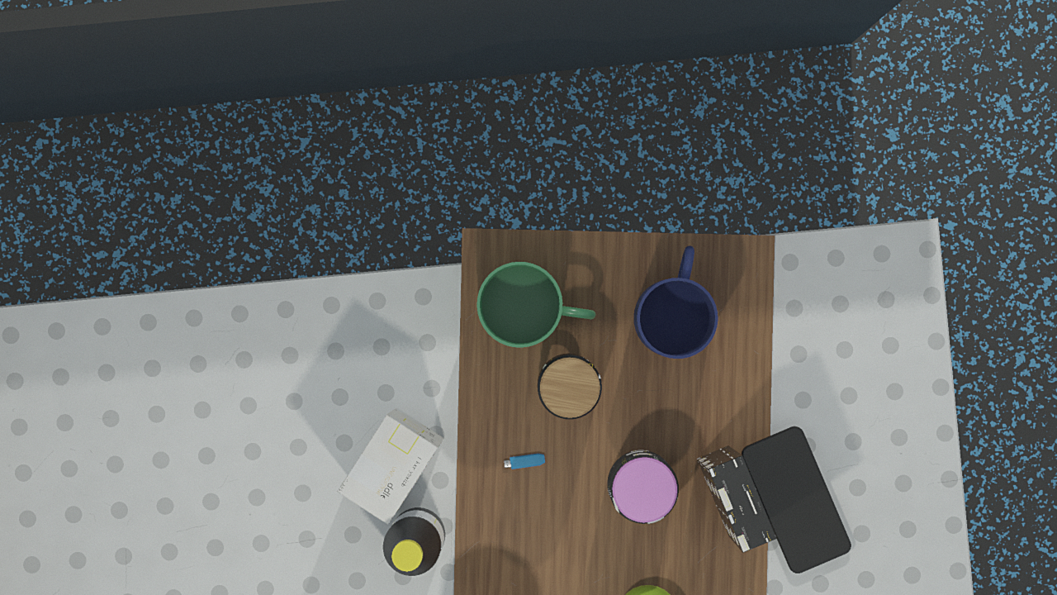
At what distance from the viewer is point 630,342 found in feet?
8.656

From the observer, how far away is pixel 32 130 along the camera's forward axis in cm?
326.2

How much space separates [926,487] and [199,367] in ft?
2.649

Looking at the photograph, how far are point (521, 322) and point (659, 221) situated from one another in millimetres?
664

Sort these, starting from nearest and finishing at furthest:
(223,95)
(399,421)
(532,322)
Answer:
(399,421)
(532,322)
(223,95)

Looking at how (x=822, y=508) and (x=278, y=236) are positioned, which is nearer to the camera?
(x=822, y=508)

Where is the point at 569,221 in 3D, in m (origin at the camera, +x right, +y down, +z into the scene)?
(0.055, -0.102, 3.260)

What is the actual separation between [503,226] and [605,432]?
0.679 metres

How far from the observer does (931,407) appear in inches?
103.94

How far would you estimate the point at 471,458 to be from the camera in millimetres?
2638

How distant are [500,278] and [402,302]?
0.110m

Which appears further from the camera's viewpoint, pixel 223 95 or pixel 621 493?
pixel 223 95

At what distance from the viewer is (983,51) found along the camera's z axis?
3.259 metres

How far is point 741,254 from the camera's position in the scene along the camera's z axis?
2639mm

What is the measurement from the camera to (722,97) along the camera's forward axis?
3.260 meters

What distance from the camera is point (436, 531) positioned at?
8.225 feet

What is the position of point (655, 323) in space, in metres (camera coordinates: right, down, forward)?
(0.138, 0.028, 2.634)
